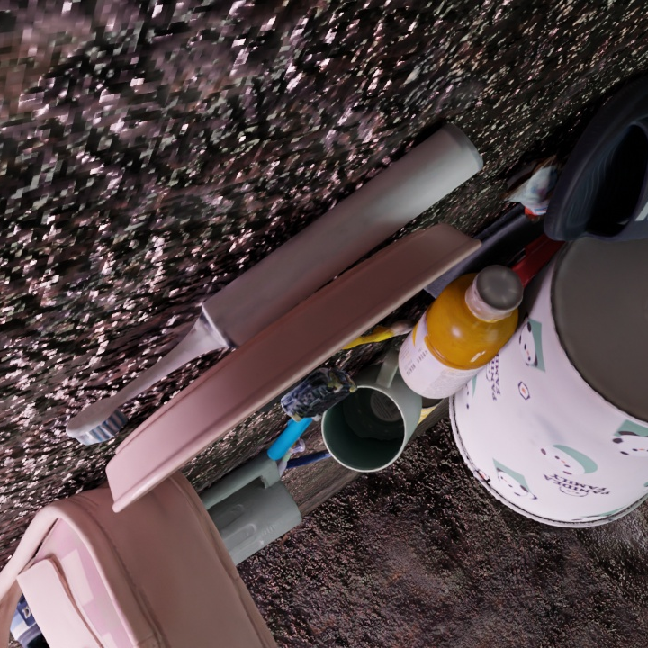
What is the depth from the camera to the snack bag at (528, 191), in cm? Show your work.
Edges: (552, 154), (532, 219)
Real size parallel to the image plane ~ 4.6 cm
Apparent size = sqrt((552 - 532)**2 + (219 - 154)**2) = 68 px
Focal length ~ 830 px
Depth = focal length * real size / apparent size = 830 * 4.6 / 68 = 56.1 cm
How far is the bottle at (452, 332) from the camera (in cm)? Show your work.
Edges: (514, 271), (410, 389)
Real size parallel to the image plane ~ 12.9 cm
Apparent size = sqrt((514 - 410)**2 + (389 - 271)**2) = 157 px
Depth = focal length * real size / apparent size = 830 * 12.9 / 157 = 68.2 cm
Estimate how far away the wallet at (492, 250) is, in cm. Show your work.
Edges: (521, 207), (432, 297)
Real size parallel to the image plane ~ 10.2 cm
Apparent size = sqrt((521 - 432)**2 + (297 - 207)**2) = 127 px
Depth = focal length * real size / apparent size = 830 * 10.2 / 127 = 66.7 cm
